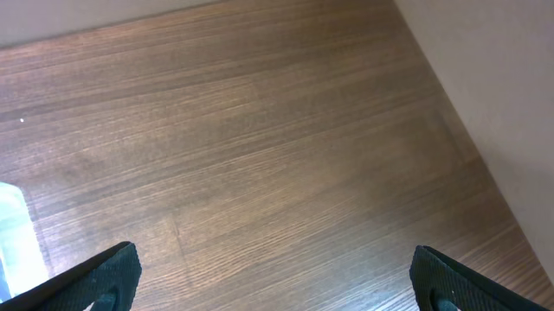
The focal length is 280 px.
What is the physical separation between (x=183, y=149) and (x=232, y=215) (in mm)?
111

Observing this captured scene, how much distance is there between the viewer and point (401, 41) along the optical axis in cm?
50.2

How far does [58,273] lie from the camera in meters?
0.317

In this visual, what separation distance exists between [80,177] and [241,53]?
281 millimetres

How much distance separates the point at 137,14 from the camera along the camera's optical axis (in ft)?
1.346

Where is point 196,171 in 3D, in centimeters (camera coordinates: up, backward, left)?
(-2.3, -37.4, 10.4)

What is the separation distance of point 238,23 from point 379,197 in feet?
1.140

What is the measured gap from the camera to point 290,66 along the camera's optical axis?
0.444 meters

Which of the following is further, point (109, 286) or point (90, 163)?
point (90, 163)

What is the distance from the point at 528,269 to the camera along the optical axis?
1.425 feet

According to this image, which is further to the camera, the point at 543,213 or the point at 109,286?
the point at 543,213

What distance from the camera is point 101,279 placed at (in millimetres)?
75

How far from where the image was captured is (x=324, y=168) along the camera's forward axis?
411mm

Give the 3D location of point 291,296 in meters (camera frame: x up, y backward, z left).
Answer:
(-0.183, -0.358, -0.022)

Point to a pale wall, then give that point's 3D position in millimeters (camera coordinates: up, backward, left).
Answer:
[493,79], at (113, -416, -328)

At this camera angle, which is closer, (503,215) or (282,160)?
(282,160)

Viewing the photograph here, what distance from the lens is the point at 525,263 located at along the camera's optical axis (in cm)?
43.6
